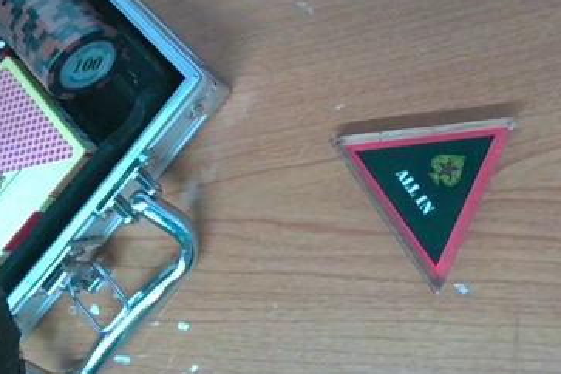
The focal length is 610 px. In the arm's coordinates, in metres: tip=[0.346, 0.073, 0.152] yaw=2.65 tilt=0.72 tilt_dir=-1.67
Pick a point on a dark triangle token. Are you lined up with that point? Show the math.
Dark triangle token: pixel (422, 175)
Going straight down, the gripper lands at: (421, 265)
Error right in the image ≈ 0.002 m
Error up in the image ≈ 0.033 m
Image right, in the arm's axes = (cos(yaw), sin(yaw)) = (cos(2.65), sin(2.65)) = (-0.882, 0.472)
Image up, in the arm's axes = (-sin(yaw), cos(yaw)) = (-0.472, -0.882)
Move = error right · image right + error up · image up = 0.002 · (-0.882, 0.472) + 0.033 · (-0.472, -0.882) = (-0.017, -0.028) m
Goal = tip + move = (0.346, 0.073) + (-0.017, -0.028) = (0.329, 0.045) m
Length of the move = √((-0.017)² + (-0.028)²) = 0.033 m
Lined up (within 0.02 m)? 0.033 ≥ 0.02, so no
